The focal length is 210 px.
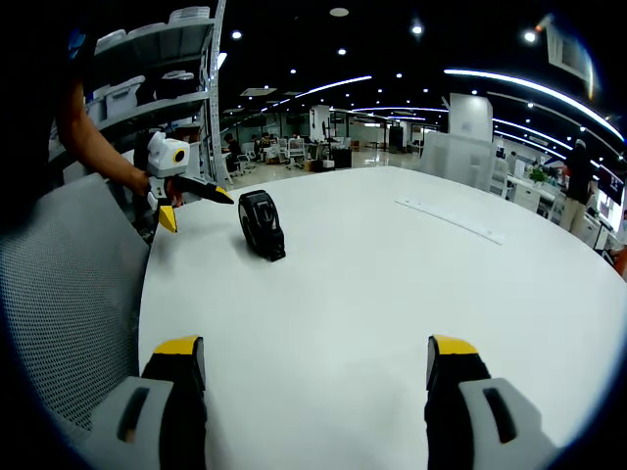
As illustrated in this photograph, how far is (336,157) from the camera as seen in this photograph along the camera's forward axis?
4.612 meters

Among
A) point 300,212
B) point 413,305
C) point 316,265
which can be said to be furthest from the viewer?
point 300,212

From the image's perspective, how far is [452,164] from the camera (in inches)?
36.06

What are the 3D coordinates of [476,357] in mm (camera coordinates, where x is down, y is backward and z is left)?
(57, -67, -77)

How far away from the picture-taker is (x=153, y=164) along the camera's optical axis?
256mm

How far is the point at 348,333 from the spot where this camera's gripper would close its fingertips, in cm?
6.7

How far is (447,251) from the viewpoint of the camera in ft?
0.989

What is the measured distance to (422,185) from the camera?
696mm

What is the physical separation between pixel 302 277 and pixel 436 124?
22.721 ft

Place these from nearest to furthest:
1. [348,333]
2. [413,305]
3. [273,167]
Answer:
[348,333]
[413,305]
[273,167]

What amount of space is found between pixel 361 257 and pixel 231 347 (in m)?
0.210

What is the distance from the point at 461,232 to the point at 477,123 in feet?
19.716

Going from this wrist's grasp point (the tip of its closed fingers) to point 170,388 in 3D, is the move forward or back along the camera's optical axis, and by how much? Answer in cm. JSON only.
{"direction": "back", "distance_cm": 7.4}

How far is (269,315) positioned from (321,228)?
210 millimetres

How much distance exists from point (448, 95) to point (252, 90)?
5480 mm

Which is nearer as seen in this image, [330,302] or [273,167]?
[330,302]

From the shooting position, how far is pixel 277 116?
5.425 m

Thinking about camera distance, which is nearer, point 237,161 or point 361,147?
point 237,161

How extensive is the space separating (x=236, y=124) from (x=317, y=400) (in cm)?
667.4

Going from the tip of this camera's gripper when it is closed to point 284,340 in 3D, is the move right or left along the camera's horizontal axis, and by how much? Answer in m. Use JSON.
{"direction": "left", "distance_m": 0.035}

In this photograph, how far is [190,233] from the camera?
380 millimetres

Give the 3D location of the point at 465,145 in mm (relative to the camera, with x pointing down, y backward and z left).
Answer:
(-525, -826, -805)

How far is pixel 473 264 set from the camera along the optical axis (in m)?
0.263

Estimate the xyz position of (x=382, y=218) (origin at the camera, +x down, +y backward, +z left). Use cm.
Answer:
(-4.7, -41.5, -13.4)

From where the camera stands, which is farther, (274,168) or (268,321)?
(274,168)

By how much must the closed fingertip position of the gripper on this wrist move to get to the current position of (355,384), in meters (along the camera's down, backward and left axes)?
(0.052, -0.010, -0.026)

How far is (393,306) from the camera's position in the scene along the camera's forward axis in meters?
0.208
